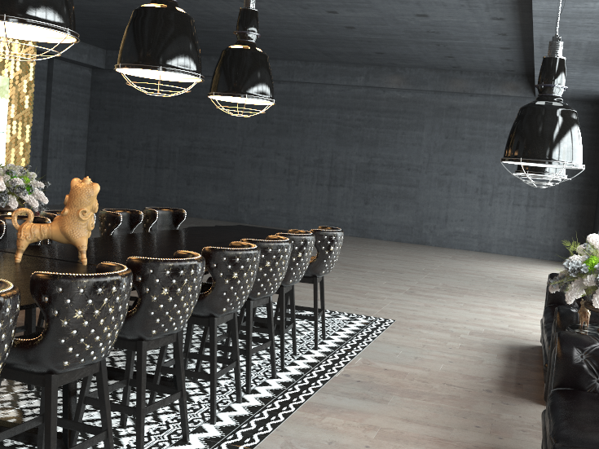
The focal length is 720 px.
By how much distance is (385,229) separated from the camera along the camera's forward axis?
1825 centimetres

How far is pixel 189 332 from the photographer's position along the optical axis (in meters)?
4.90

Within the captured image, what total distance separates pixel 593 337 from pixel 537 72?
10078mm

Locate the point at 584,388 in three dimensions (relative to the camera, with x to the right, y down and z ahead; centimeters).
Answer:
(168, 96, 414)

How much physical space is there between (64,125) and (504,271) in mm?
12442

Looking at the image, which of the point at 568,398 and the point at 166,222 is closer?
the point at 568,398

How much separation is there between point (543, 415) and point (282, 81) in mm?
15647

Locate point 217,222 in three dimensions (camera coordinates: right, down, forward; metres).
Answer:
(-2.12, -0.04, 18.93)

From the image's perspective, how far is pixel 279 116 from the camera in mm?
19020

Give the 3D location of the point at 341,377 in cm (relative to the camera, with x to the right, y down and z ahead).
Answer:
(33, 122, 571)

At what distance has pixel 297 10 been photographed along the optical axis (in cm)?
1262

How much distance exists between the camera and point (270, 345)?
5.45 metres

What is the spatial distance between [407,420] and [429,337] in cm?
267

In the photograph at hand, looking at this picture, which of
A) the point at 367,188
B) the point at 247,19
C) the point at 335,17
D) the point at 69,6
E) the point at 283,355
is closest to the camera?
the point at 69,6

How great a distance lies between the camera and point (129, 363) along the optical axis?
4226 mm

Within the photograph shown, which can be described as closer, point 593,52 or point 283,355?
point 283,355

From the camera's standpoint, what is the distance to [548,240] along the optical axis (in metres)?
17.0

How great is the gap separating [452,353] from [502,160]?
3800 mm

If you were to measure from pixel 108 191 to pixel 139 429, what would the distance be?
17693mm

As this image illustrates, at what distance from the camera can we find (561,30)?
964 centimetres

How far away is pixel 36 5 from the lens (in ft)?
11.8

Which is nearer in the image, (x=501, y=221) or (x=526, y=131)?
(x=526, y=131)

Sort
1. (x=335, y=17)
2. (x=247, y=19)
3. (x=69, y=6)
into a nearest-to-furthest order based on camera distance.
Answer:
1. (x=69, y=6)
2. (x=247, y=19)
3. (x=335, y=17)
